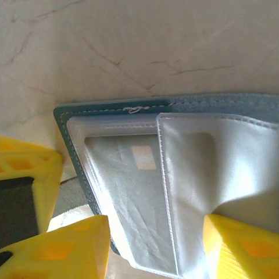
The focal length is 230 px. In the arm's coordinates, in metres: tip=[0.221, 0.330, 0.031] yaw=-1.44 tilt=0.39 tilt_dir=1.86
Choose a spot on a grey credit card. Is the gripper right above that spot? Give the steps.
Grey credit card: at (129, 192)
Where the gripper would land: (164, 208)
Offset right in the image ≈ -0.018 m
Offset up in the image ≈ 0.001 m
Image right, in the arm's axes = (cos(yaw), sin(yaw)) = (cos(-1.44), sin(-1.44)) = (0.130, -0.991)
Image up, in the arm's axes = (-sin(yaw), cos(yaw)) = (0.991, 0.130)
Move = offset right × image right + offset up × image up = -0.018 × (0.130, -0.991) + 0.001 × (0.991, 0.130) = (-0.001, 0.018) m
New position = tip + move = (0.221, 0.330) + (-0.001, 0.018) = (0.220, 0.348) m
Distance to move = √((-0.001)² + 0.018²) = 0.018 m
Lined up (within 0.02 m)? 0.018 < 0.02, so yes
